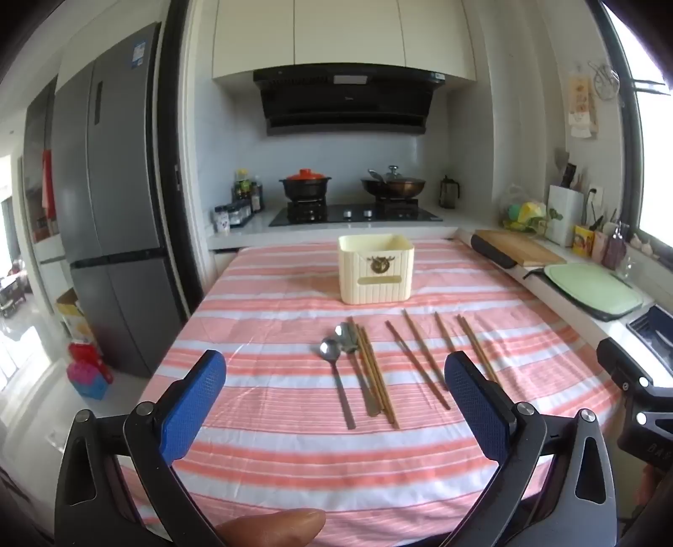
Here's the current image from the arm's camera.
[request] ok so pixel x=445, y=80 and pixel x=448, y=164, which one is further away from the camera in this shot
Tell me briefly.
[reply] Pixel x=448, y=164 is deeper.
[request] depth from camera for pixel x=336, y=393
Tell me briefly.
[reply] It's 35.3 cm away.
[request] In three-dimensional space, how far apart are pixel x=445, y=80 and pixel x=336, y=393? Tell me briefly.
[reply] Just about 143.2 cm.
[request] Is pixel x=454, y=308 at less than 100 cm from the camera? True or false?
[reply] true
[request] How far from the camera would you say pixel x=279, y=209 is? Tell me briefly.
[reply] Maybe 138.5 cm.
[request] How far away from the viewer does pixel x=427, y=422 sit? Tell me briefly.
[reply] Approximately 28.9 cm.
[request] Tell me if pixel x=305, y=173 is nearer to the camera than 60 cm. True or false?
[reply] false
